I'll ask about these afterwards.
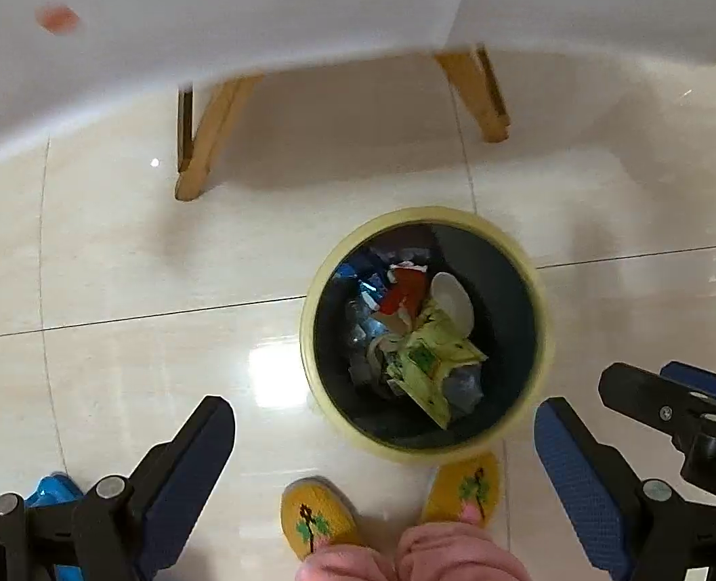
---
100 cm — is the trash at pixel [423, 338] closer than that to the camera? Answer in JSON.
{"result": true}
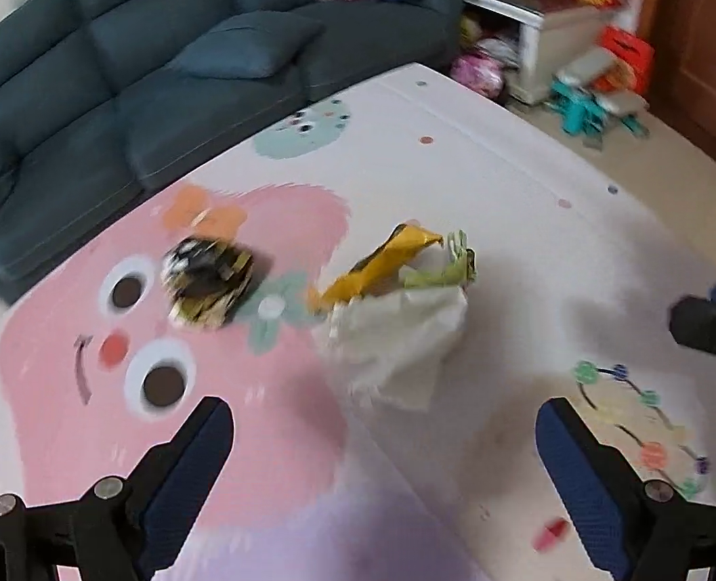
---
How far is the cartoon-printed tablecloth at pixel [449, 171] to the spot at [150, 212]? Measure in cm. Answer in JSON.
{"result_cm": 30.4}
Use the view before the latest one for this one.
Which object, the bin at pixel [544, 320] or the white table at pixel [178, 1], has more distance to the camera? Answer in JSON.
{"result": "bin"}
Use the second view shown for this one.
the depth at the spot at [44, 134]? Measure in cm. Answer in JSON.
{"result_cm": 119.4}
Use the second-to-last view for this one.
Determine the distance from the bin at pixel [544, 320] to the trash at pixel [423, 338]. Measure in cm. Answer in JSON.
{"result_cm": 15.3}
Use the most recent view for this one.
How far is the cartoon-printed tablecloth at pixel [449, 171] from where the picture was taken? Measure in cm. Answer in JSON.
{"result_cm": 36.1}
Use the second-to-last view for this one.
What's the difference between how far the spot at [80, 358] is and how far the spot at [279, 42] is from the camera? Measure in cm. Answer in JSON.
{"result_cm": 46.6}
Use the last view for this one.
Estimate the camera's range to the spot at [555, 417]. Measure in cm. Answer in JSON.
{"result_cm": 9.7}
